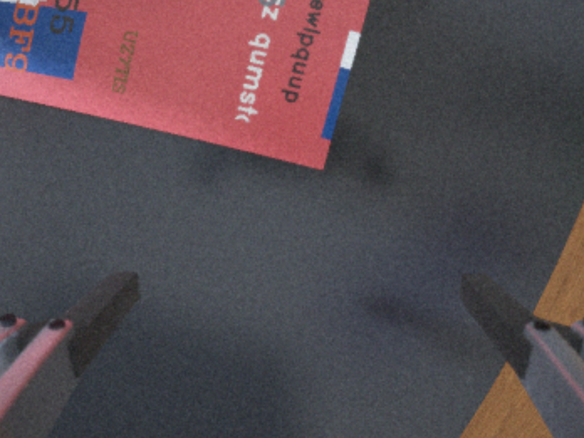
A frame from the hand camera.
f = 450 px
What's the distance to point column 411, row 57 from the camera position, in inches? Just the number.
7.4
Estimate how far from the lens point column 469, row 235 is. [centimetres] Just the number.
21.3
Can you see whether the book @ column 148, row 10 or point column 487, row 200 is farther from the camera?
point column 487, row 200
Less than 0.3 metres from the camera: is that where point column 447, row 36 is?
Yes.
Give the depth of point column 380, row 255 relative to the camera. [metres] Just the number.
0.215
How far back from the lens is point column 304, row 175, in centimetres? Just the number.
20.3
